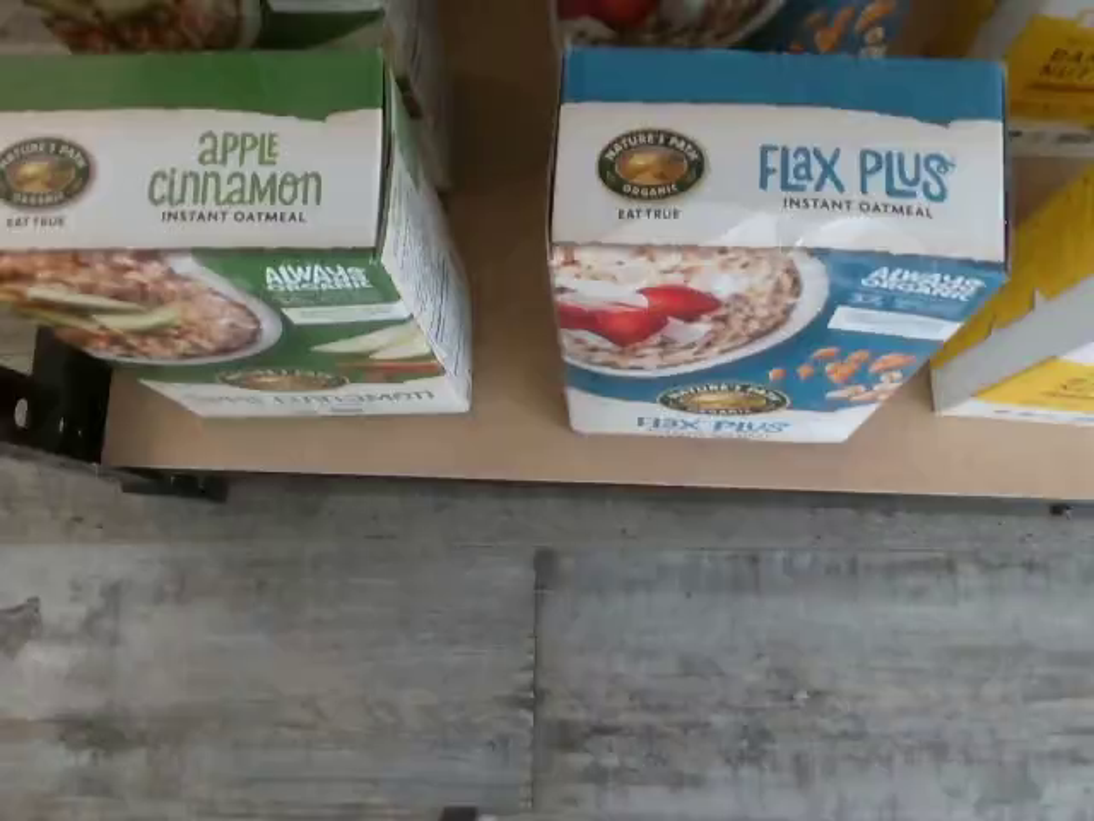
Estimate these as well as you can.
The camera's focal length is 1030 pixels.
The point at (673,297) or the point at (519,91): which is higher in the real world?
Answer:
point at (673,297)
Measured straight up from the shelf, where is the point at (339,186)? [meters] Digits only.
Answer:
0.201
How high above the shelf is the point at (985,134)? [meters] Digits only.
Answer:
0.203
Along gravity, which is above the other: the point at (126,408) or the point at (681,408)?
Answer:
point at (681,408)
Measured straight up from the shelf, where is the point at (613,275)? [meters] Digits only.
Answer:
0.192
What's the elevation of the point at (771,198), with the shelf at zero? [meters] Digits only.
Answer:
0.206
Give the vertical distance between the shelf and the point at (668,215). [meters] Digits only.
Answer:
0.205
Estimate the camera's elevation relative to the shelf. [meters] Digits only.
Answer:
0.472
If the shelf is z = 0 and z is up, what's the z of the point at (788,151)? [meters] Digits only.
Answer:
0.205
